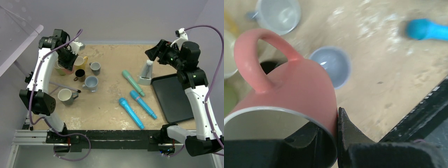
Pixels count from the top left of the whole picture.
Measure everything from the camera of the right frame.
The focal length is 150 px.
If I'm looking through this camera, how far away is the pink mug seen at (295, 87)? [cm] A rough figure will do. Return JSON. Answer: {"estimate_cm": 11}
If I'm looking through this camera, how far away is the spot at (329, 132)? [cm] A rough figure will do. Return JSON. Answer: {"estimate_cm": 9}
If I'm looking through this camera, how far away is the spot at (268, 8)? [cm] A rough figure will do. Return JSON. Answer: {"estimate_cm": 26}
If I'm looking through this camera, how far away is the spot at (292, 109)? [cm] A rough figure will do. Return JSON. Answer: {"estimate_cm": 9}
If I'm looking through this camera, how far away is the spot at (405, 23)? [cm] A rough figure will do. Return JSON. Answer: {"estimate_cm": 37}
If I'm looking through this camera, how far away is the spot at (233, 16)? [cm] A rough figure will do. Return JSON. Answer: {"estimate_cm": 33}
